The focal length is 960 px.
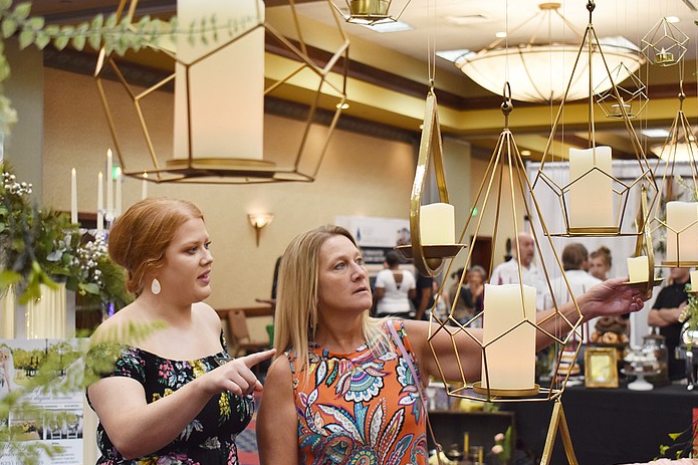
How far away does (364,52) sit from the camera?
10494 mm

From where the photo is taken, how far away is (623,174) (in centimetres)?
705

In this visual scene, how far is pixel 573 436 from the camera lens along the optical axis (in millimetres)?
5255

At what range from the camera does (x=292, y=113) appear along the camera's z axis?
36.8ft

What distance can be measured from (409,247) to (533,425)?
402 cm

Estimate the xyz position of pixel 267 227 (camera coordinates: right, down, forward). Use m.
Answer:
(-0.95, -0.06, 11.24)

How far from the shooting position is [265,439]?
2062mm

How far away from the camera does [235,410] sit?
1959 mm

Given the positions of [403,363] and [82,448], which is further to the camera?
[82,448]

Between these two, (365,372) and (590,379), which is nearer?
(365,372)

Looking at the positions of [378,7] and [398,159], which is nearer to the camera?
[378,7]

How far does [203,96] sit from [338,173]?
1126 cm

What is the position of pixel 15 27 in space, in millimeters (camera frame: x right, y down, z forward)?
(-203, -125, 588)

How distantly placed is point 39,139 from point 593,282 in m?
4.41

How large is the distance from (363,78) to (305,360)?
8651mm

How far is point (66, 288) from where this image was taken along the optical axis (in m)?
2.81

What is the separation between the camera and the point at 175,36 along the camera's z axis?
659 millimetres

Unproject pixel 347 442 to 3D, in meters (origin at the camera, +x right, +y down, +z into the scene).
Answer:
(0.00, 0.45, 2.04)

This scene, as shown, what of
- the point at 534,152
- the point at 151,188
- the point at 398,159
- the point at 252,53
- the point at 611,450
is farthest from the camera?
the point at 534,152

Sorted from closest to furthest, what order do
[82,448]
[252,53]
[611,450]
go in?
[252,53] → [82,448] → [611,450]

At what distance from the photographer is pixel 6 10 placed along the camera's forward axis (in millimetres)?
597

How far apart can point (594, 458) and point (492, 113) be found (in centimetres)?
771

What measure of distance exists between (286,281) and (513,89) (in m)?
5.18
